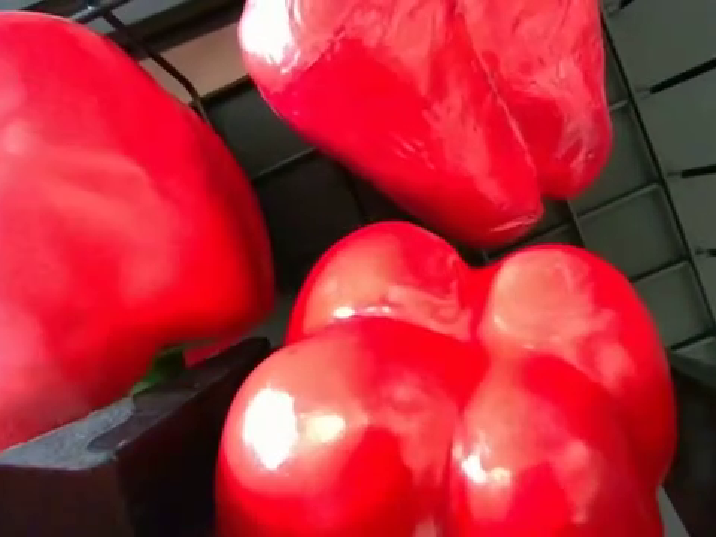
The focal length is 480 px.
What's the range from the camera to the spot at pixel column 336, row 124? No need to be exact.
3 inches
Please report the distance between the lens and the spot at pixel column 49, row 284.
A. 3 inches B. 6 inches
A
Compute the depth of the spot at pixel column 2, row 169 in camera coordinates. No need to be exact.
3 inches
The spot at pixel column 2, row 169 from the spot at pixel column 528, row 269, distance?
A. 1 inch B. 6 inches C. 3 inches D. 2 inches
C
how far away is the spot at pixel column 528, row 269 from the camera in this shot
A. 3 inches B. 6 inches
A
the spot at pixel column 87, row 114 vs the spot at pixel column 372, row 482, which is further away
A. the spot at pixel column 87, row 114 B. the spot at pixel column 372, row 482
A
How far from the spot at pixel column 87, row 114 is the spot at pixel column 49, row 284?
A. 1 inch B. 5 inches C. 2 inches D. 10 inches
A
